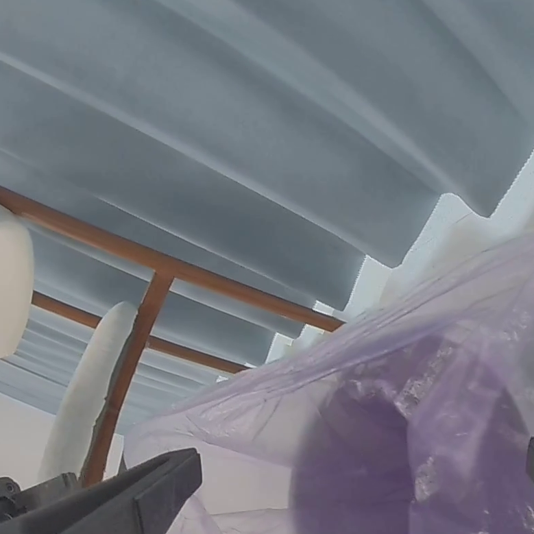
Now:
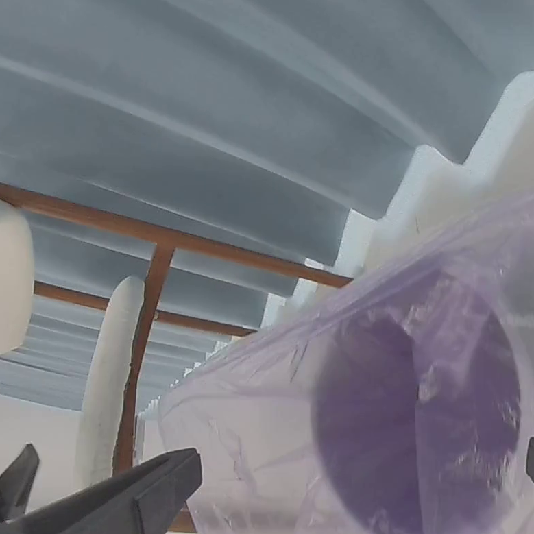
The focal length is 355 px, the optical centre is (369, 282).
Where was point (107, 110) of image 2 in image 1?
[125, 127]
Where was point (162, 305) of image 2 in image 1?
[156, 333]
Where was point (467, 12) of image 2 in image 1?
[503, 52]
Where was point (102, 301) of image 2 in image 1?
[94, 320]
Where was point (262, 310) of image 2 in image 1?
[267, 348]
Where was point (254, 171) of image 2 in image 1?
[269, 205]
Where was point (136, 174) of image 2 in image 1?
[147, 195]
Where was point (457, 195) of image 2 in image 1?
[479, 245]
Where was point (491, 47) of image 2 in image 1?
[526, 91]
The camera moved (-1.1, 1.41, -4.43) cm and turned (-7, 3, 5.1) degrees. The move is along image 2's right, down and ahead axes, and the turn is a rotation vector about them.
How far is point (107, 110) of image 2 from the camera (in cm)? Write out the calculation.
In image 1: (125, 127)
Lens distortion: too large to triangulate
Estimated depth ≈ 46.9 cm
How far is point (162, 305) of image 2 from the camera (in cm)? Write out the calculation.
In image 1: (156, 333)
Lens distortion: too large to triangulate
Estimated depth ≈ 79.9 cm
